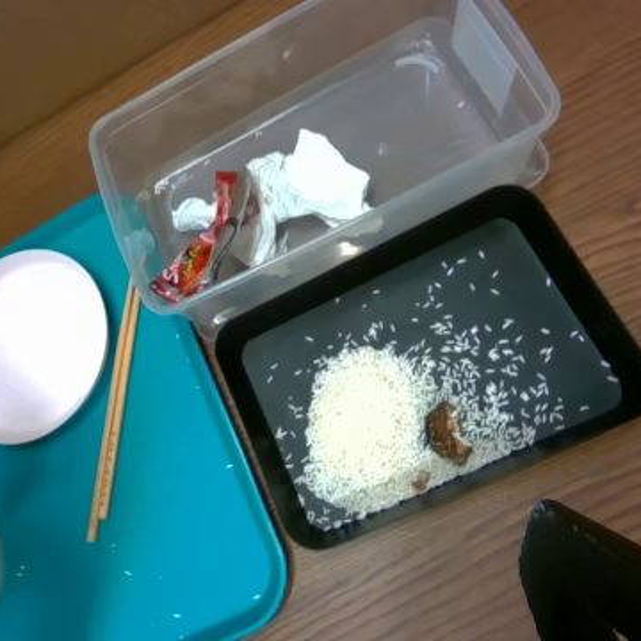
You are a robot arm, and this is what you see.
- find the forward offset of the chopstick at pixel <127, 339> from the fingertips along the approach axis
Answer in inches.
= 15.8
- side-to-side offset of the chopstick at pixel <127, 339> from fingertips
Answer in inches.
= left by 4.3
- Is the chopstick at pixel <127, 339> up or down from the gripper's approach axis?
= down
